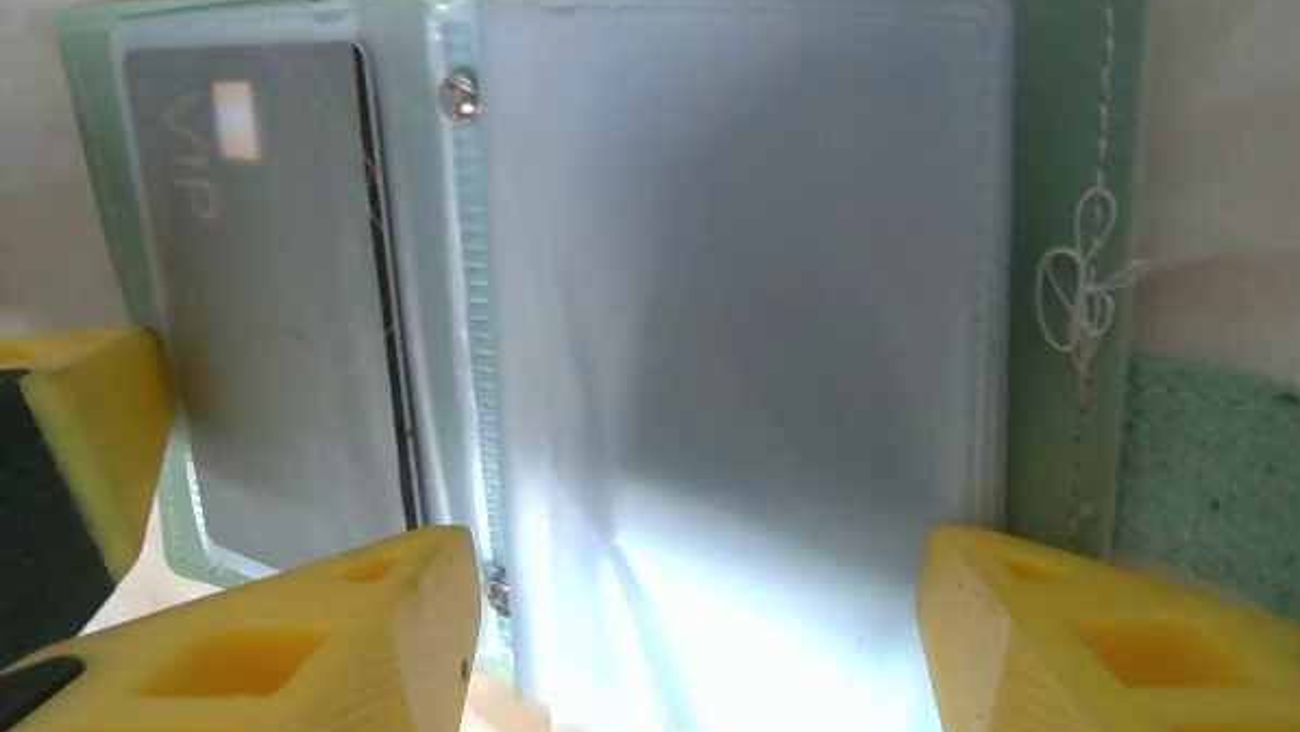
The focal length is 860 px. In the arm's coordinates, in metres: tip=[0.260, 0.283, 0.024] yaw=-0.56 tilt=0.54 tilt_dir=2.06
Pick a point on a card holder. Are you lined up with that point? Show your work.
Card holder: pixel (1068, 105)
Where the gripper would land: (745, 522)
Gap right in the image ≈ 0.032 m
Gap up in the image ≈ 0.050 m
Image right, in the arm's axes = (cos(yaw), sin(yaw)) = (cos(-0.56), sin(-0.56)) = (0.847, -0.531)
Image up, in the arm's axes = (-sin(yaw), cos(yaw)) = (0.531, 0.847)
Move = gap right × image right + gap up × image up = 0.032 × (0.847, -0.531) + 0.050 × (0.531, 0.847) = (0.054, 0.025) m
Goal = tip + move = (0.260, 0.283) + (0.054, 0.025) = (0.314, 0.308) m
Length of the move = √(0.054² + 0.025²) = 0.060 m
Lined up (within 0.02 m)? 0.060 ≥ 0.02, so no
